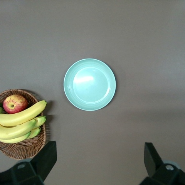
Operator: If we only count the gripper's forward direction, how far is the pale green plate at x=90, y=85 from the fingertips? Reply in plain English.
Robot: 42.7cm in the pointing direction.
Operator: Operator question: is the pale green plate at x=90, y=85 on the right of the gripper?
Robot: no
